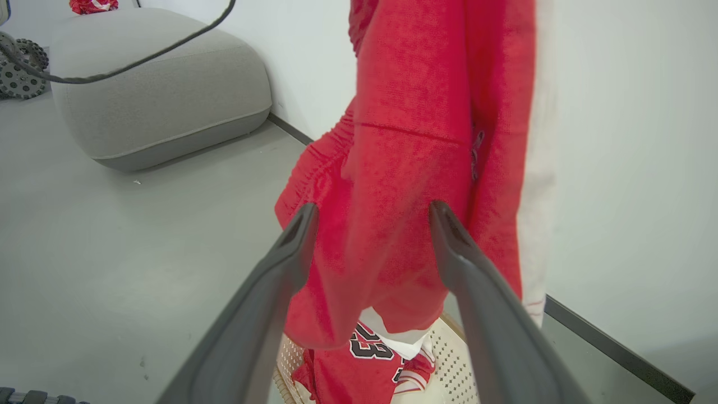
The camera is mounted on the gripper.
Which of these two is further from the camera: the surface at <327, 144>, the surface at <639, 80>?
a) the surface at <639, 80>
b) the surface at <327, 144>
a
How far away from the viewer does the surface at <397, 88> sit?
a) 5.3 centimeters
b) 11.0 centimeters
b
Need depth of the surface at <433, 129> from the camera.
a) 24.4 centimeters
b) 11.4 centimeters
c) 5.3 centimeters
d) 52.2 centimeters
b
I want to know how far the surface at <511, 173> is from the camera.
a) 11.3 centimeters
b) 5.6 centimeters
a
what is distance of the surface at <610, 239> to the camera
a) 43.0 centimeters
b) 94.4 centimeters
a
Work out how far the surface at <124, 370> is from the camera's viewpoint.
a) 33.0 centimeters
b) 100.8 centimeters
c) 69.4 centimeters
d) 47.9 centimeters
d
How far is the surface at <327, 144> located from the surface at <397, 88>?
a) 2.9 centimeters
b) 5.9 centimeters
b
